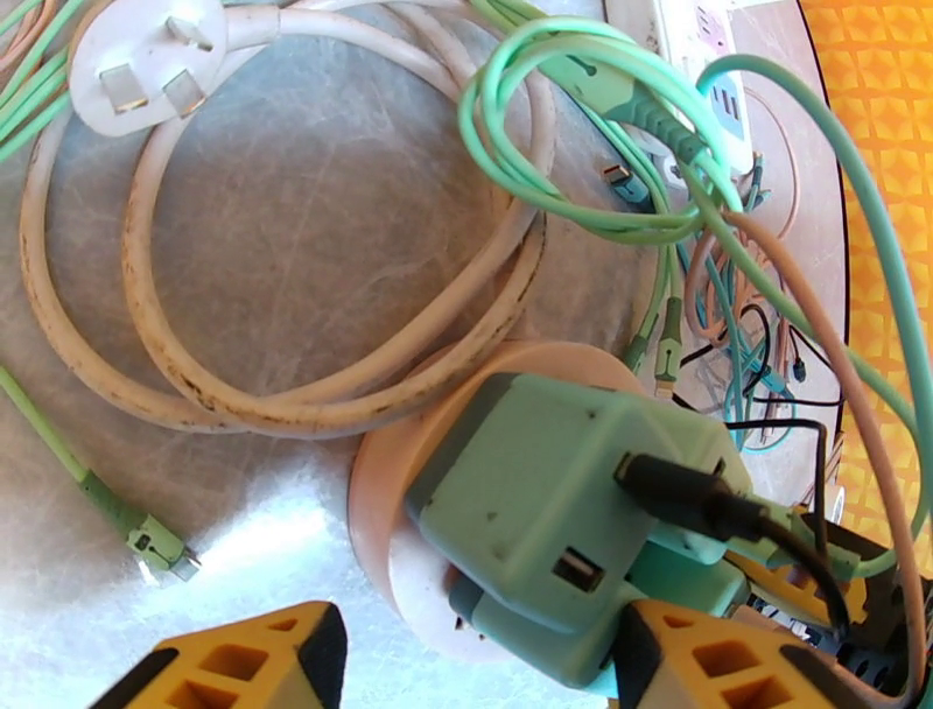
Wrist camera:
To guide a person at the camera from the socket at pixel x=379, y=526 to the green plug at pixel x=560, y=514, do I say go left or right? Right
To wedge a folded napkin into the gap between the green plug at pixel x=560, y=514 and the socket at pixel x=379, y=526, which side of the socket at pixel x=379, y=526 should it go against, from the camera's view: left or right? Right
